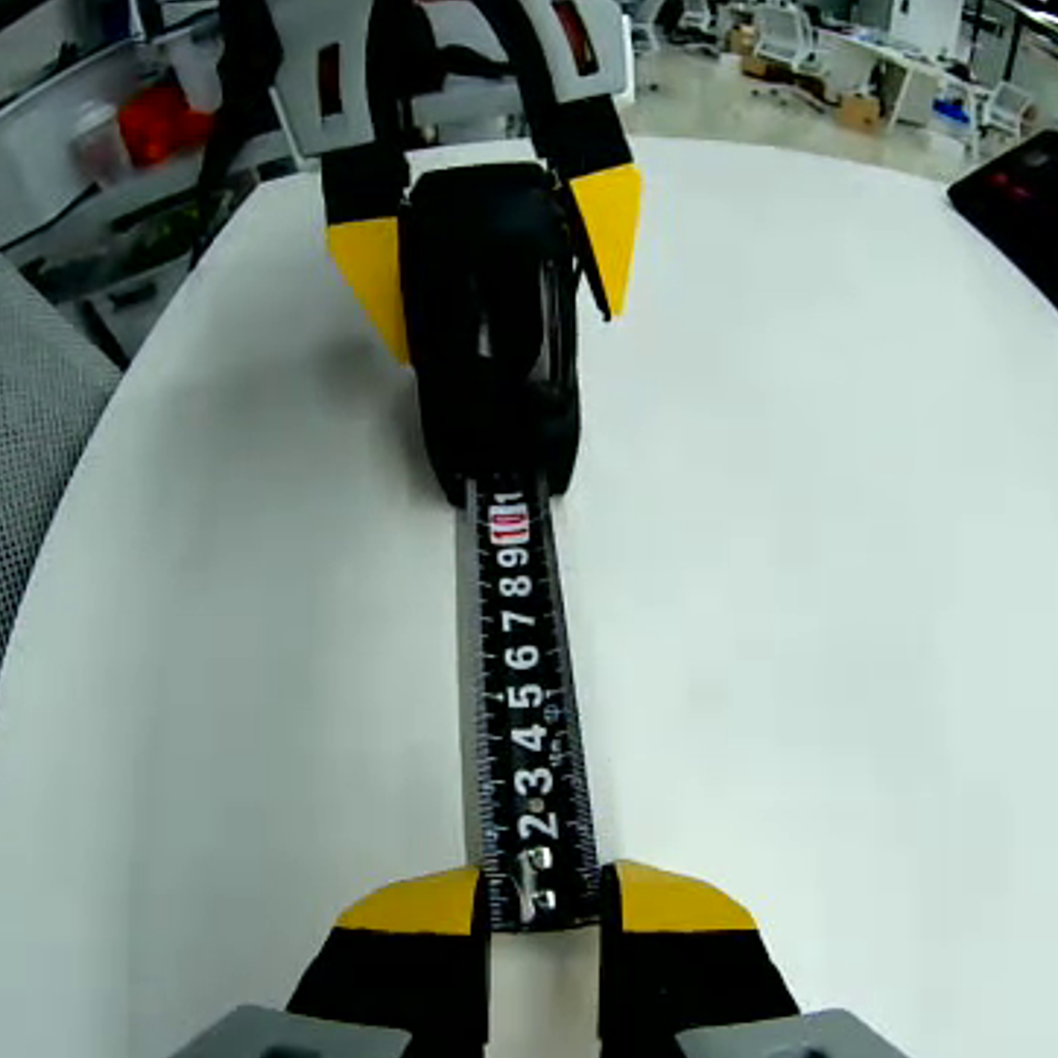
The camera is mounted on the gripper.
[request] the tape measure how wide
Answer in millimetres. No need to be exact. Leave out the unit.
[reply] 23
